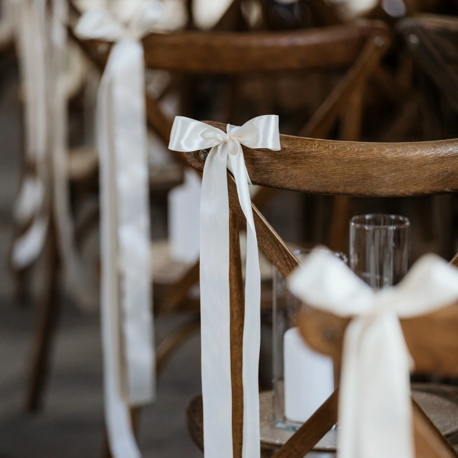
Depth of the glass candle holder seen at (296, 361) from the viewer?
122.8 centimeters.
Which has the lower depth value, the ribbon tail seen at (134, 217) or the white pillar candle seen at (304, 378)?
The white pillar candle.
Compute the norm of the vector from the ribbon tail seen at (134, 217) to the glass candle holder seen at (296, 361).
44.8 centimeters.
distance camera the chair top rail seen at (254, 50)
162.0 centimeters.
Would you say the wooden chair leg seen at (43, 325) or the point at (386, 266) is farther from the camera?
The wooden chair leg seen at (43, 325).
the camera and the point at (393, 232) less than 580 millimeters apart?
No.
